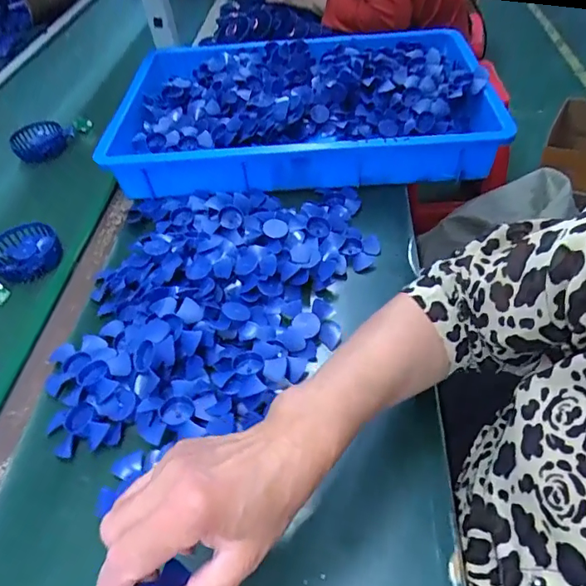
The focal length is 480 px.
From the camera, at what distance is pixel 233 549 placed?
255 mm

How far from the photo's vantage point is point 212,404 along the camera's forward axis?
0.452m

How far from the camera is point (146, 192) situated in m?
0.680

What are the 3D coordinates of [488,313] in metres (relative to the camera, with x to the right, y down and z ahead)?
(0.144, 0.015, 0.350)

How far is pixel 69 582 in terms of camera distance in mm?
382

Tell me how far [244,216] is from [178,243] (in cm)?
9.1

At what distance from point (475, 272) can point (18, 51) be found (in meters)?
1.210

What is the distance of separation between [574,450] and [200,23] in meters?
1.147

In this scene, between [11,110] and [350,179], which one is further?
[11,110]

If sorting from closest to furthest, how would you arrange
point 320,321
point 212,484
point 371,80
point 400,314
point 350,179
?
point 212,484 → point 400,314 → point 320,321 → point 350,179 → point 371,80

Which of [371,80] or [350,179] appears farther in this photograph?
[371,80]

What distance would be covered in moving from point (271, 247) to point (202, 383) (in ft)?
0.612

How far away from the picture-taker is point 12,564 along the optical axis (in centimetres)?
39.3

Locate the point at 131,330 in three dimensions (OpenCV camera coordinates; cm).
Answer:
(-17.6, 4.1, 52.0)

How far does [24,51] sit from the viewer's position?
3.666 feet

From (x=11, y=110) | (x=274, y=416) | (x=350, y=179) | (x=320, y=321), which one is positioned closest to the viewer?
(x=274, y=416)

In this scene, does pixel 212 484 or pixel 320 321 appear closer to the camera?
pixel 212 484

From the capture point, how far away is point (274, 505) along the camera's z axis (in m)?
0.260

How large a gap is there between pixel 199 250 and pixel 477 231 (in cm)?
70.2

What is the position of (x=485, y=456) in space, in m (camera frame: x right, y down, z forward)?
(0.182, 0.153, 0.449)

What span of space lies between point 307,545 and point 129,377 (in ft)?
0.753

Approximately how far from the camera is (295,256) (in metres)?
0.564

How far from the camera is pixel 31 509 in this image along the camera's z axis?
421 mm
